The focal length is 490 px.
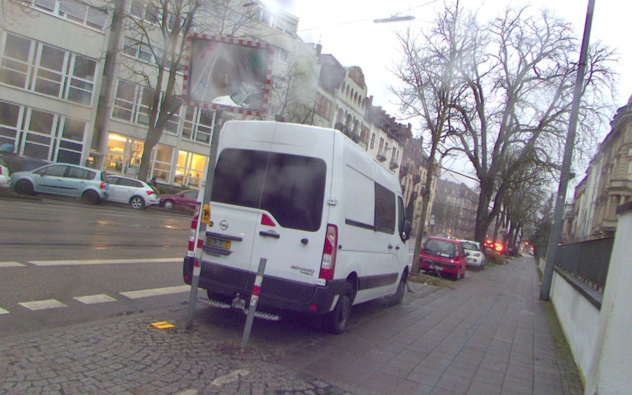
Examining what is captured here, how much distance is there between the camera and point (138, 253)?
32.6 feet

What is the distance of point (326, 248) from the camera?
5.61 meters

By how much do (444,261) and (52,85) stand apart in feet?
94.6

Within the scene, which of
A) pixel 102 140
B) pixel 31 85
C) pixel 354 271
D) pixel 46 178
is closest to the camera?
pixel 354 271

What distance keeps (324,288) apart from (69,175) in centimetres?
1878

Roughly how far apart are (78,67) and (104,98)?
8.29 ft

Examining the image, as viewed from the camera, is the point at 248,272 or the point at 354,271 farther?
the point at 354,271

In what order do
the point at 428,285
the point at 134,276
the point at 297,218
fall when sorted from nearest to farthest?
1. the point at 297,218
2. the point at 134,276
3. the point at 428,285

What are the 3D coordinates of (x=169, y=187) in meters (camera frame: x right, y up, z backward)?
(-11.45, 0.74, -38.18)

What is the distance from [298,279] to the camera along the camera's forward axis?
5653mm

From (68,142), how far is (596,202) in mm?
61746

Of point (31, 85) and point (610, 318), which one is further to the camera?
point (31, 85)

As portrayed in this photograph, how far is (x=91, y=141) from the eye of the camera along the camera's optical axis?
3076 cm

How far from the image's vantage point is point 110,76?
35.5 metres

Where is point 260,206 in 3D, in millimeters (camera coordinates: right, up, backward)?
(-668, -105, -5870)

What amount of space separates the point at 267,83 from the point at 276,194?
134cm

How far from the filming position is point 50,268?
23.4 feet

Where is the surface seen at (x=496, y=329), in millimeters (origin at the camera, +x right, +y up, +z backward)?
(3142, -2203, -8459)

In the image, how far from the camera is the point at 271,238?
5832 mm

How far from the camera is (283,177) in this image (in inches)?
221

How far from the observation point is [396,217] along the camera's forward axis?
8.33m

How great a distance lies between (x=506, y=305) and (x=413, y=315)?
4.55 meters

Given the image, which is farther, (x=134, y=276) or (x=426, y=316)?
(x=426, y=316)
